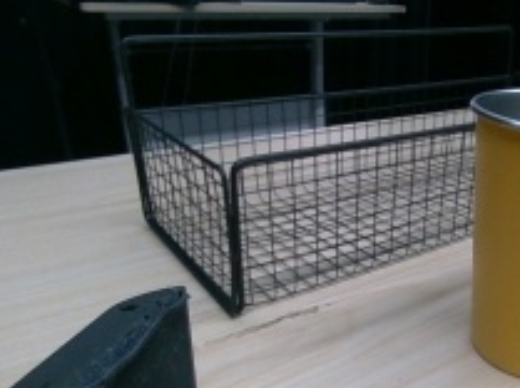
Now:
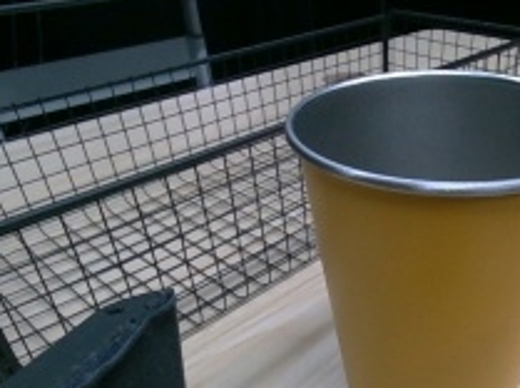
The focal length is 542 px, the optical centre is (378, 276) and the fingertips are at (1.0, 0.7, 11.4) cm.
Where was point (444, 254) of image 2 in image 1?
out of view
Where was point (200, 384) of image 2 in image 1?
[351, 310]
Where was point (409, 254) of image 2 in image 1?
out of view
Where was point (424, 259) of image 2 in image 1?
out of view
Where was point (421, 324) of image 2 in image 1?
out of view
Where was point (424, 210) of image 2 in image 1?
out of view
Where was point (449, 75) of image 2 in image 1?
out of view
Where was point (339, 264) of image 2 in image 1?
[495, 196]
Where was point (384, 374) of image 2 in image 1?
[509, 288]
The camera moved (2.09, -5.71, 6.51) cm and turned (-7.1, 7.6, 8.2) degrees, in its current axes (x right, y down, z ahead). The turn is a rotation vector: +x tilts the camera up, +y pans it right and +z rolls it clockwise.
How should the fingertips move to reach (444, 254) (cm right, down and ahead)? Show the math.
Match in image 1: out of view, so can't triangulate
Estimated depth ≈ 12.3 cm
Right of the camera = (x − centre x) × depth ÷ focal length = (444 − 378) × 12.3 ÷ 542 = 1.5 cm
Down from the camera = (y − centre y) × depth ÷ focal length = (254 − 276) × 12.3 ÷ 542 = -0.5 cm
From the fingertips = (right, down, depth) − fingertips = (1.5, -0.5, 12.3) − (1.0, 0.7, 11.4) = (0.5, -1.2, 0.9) cm
If I closed now, would that point be between the fingertips? maybe
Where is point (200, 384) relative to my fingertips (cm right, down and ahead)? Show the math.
Match in image 1: (351, 310)
Lens distortion: small
Corrected for the turn = (351, 310) rotated by (7.1, -7.6, -8.2) degrees = (279, 252)
Parallax in y = 252 − 384 = -132 px
Pixels from centre = 252 − 276 = -24 px
Depth = (focal length × move down − pixels from centre × move ahead) ÷ parallax = (542 × (-5.71) − (-24) × 6.51) ÷ (-132) = (-3094.82 − (-156.24)) ÷ (-132) = -2938.58 ÷ (-132) = 22.3 cm
Right of the camera = (x − centre x) × depth ÷ focal length = (200 − 378) × 22.3 ÷ 542 = -7.3 cm
Down from the camera = (y − centre y) × depth ÷ focal length = (384 − 276) × 22.3 ÷ 542 = 4.4 cm
From the fingertips = (right, down, depth) − fingertips = (-7.3, 4.4, 22.3) − (1.0, 0.7, 11.4) = (-8.3, 3.7, 10.9) cm
If I closed now, would that point be between the fingertips? no
